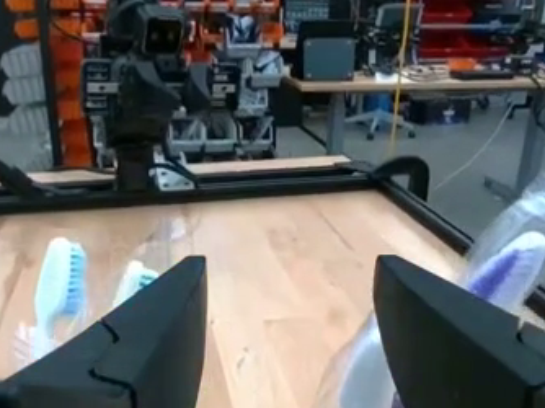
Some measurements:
1. How far is the toothbrush at (61, 294) beyond where the jaws currently end, along the gripper axis?
Roughly 7.8cm.
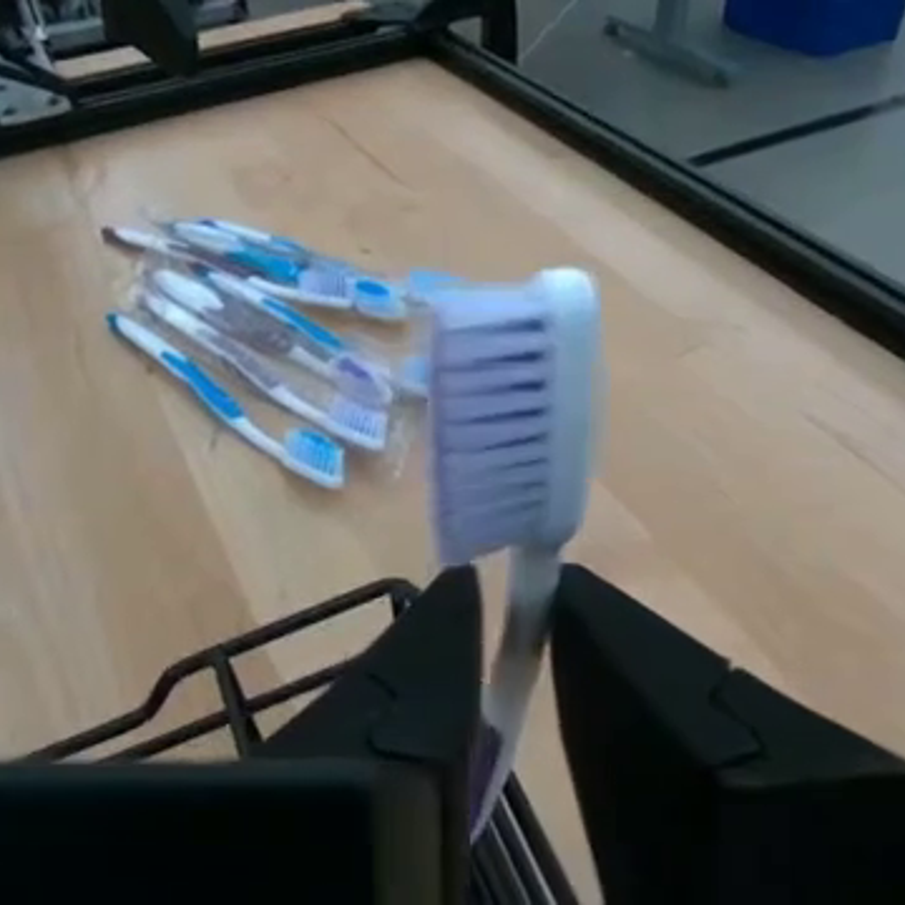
2. How far is the white toothbrush at (355, 423) beyond where the jaws currently end, along the gripper axis?
Roughly 22.1cm.
